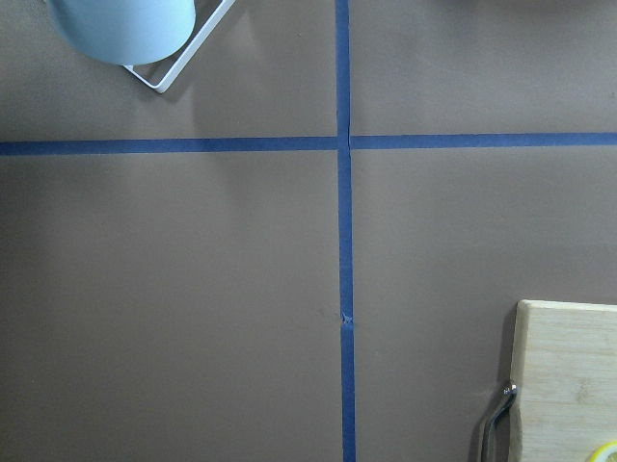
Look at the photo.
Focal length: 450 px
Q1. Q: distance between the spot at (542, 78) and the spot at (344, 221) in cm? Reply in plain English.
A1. The straight-line distance between the spot at (542, 78) and the spot at (344, 221) is 18.2 cm.

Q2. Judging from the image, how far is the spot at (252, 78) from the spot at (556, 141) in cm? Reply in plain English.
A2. Between the spot at (252, 78) and the spot at (556, 141), the distance is 23.3 cm.

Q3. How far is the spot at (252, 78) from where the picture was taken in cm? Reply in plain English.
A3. From the lens, the spot at (252, 78) is about 32.9 cm away.

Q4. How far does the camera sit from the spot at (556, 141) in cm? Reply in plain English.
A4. The spot at (556, 141) is at a depth of 33.7 cm.

